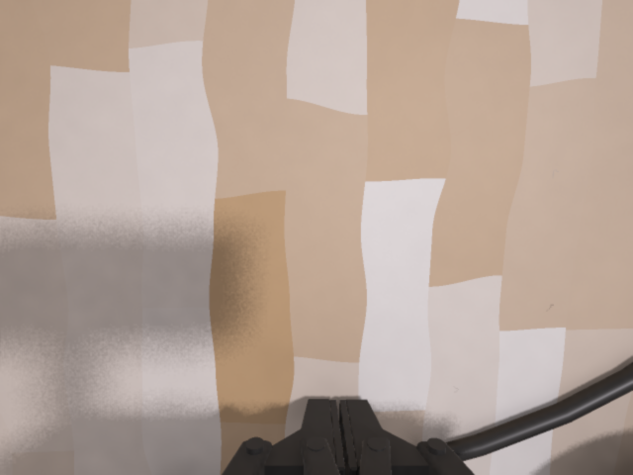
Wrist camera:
Q: distance from camera to the spot at pixel (582, 437)? Measure in centimetres.
A: Around 12.4 cm.
Q: Let me know the depth of the spot at pixel (70, 193). Measure in centimetres.
A: Around 10.4 cm.
Q: Could you estimate how far the spot at pixel (41, 315) is from the camera? Measure in centimetres.
A: Around 10.9 cm.
Q: Tell me how far into the scene the spot at pixel (24, 338) sits, measured from the camera. Measure in centimetres.
A: Around 11.0 cm.
